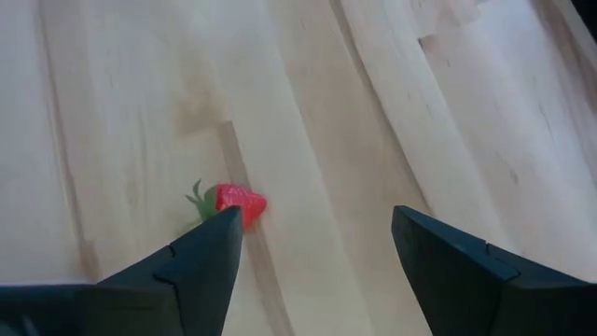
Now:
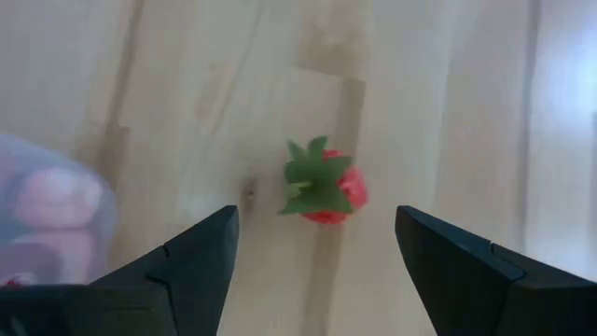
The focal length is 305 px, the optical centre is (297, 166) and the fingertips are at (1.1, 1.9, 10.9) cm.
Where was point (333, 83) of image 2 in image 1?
[210, 135]
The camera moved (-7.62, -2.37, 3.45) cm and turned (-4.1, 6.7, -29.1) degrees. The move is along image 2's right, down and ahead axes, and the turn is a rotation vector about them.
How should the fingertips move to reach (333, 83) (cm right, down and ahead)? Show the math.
Match in image 1: (210, 135)
Lens distortion: small
Without the rotation = (210, 135) rotated by (4.1, -6.7, 29.1) degrees = (203, 62)
Shift in x = 203 - 333 = -130 px
Pixels from centre = 203 - 297 = -94 px
Depth = (focal length * move right - pixels from centre * move ahead) / shift = (305 * (-7.62) - (-94) * 3.45) / (-130) = (-2324.1 - (-324.3)) / (-130) = -1999.8 / (-130) = 15.4 cm
Right of the camera = (x - centre x) * depth / focal length = (333 - 297) * 15.4 / 305 = 1.8 cm
Down from the camera = (y - centre y) * depth / focal length = (83 - 166) * 15.4 / 305 = -4.2 cm
Offset = (right, down, depth) - fingertips = (1.8, -4.2, 15.4) - (1.1, 1.9, 10.9) = (0.7, -6.1, 4.5) cm
Between the fingers? no
